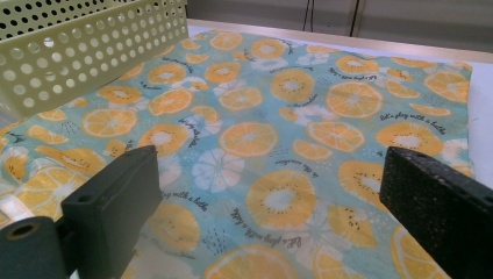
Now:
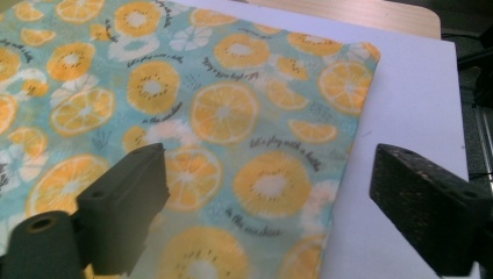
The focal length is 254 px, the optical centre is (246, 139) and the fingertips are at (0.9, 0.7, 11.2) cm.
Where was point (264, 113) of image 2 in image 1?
[387, 99]
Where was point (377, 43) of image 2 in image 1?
[466, 62]
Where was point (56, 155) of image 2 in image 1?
[228, 121]
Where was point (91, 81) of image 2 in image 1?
[240, 83]
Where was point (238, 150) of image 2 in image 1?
[372, 122]
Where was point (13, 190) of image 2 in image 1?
[205, 137]
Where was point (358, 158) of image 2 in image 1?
[474, 132]
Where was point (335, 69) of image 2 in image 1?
[436, 75]
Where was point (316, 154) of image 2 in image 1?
[440, 123]
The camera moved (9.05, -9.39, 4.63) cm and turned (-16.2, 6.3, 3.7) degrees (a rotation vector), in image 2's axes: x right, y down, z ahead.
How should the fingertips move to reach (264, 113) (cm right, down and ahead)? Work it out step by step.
Same point in image 1: (387, 99)
Lens distortion: small
Corrected for the turn = (387, 99) rotated by (16.2, -6.3, -3.7) degrees = (358, 15)
Shift in y = 15 - 113 = -98 px
Pixels from centre = 15 - 139 = -124 px
Depth = (focal length × move down - pixels from centre × move ahead) / shift = (254 × (-9.39) - (-124) × 4.63) / (-98) = (-2385.06 - (-574.12)) / (-98) = -1810.94 / (-98) = 18.5 cm
Right of the camera = (x - centre x) × depth / focal length = (264 - 246) × 18.5 / 254 = 1.3 cm
Down from the camera = (y - centre y) × depth / focal length = (113 - 139) × 18.5 / 254 = -1.9 cm
From the fingertips = (right, down, depth) - fingertips = (1.3, -1.9, 18.5) - (0.9, 0.7, 11.2) = (0.4, -2.6, 7.3) cm
Between the fingers? no
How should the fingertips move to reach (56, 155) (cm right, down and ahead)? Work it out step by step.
Same point in image 1: (228, 121)
Lens distortion: small
Corrected for the turn = (228, 121) rotated by (16.2, -6.3, -3.7) degrees = (194, 47)
Shift in x = 194 - 56 = 138 px
Pixels from centre = 194 - 246 = -52 px
Depth = (focal length × move right - pixels from centre × move ahead) / shift = (254 × 9.05 - (-52) × 4.63) / 138 = (2298.7 - (-240.76)) / 138 = 2539.46 / 138 = 18.4 cm
Right of the camera = (x - centre x) × depth / focal length = (56 - 246) × 18.4 / 254 = -13.8 cm
Down from the camera = (y - centre y) × depth / focal length = (155 - 139) × 18.4 / 254 = 1.2 cm
From the fingertips = (right, down, depth) - fingertips = (-13.8, 1.2, 18.4) - (0.9, 0.7, 11.2) = (-14.7, 0.5, 7.2) cm
Between the fingers? no
